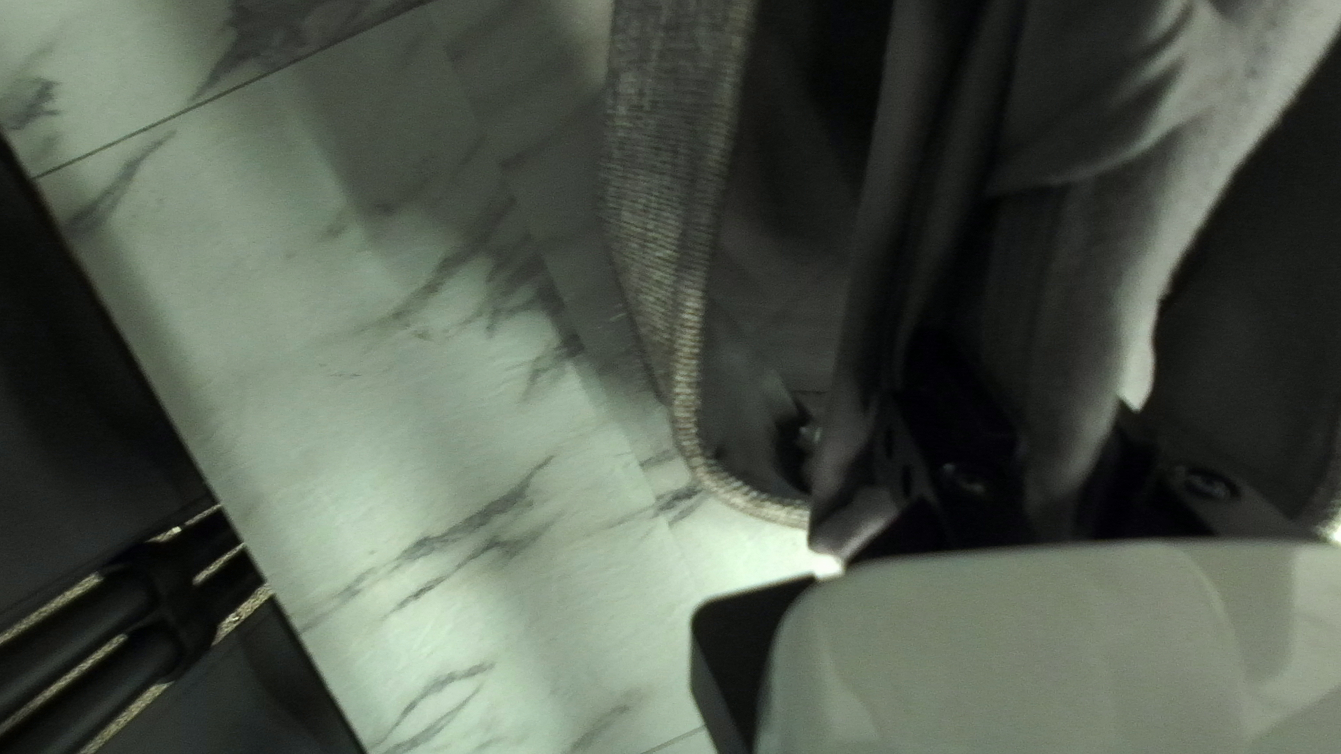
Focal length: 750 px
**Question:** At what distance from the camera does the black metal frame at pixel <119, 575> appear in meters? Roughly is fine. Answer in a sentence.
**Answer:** It's roughly 0.27 meters from the lens.

